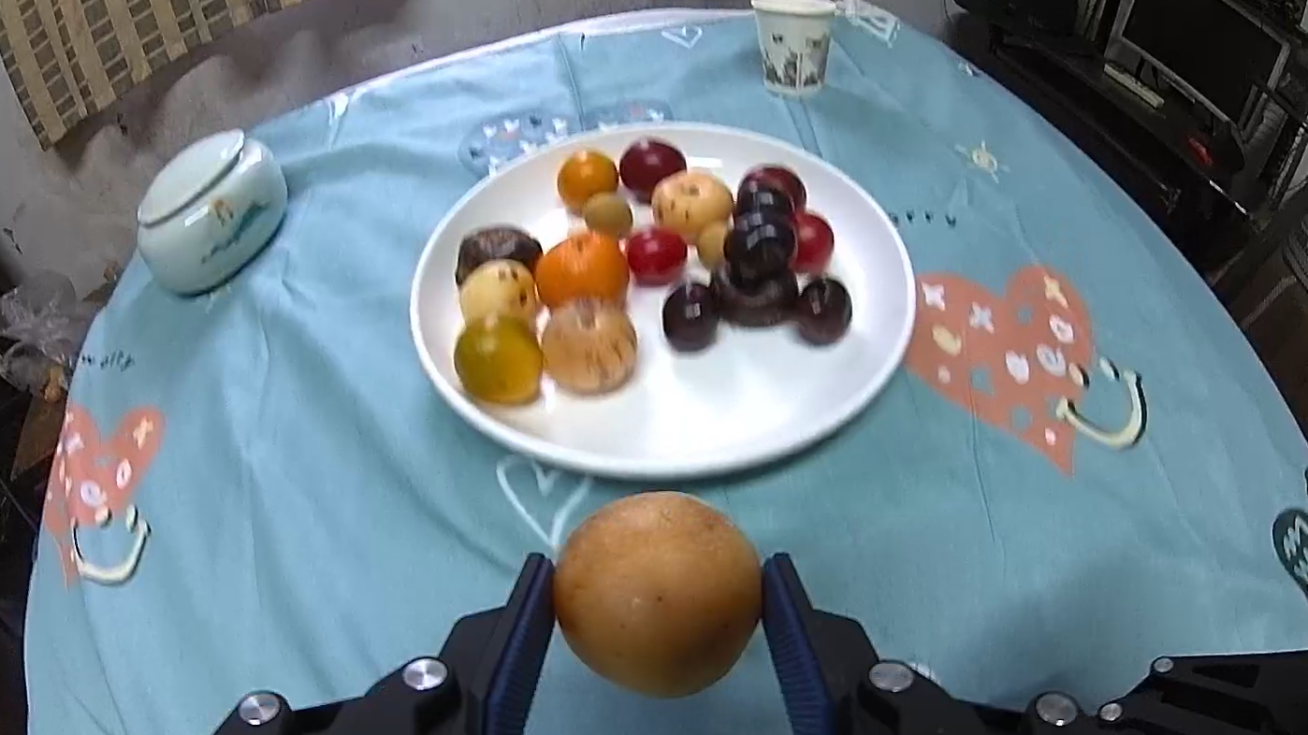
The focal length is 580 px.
> Of the statements the round tan-brown fruit at <657, 594> is nearer or the white lidded ceramic jar is nearer, regarding closeness to the lens, which one is an error?
the white lidded ceramic jar is nearer
> Nudging the white lidded ceramic jar so it sits further from the image's vertical centre line means moving it which way, right or left?
left
> Reading across the image the way English is read, which one comes earlier, the paper cup or the white lidded ceramic jar?
the white lidded ceramic jar
> In top-left-origin pixel coordinates, would checking whether the y of the paper cup is below the y of the round tan-brown fruit at <657, 594> numerically return true?
yes
> If this scene were split into depth-ordered layers for compositing, would the layer for the round tan-brown fruit at <657, 594> sit above the layer for the paper cup?
yes
